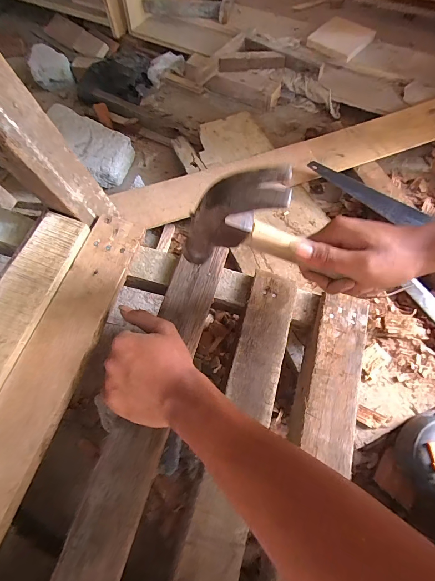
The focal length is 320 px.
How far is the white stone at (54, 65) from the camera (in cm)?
79.2
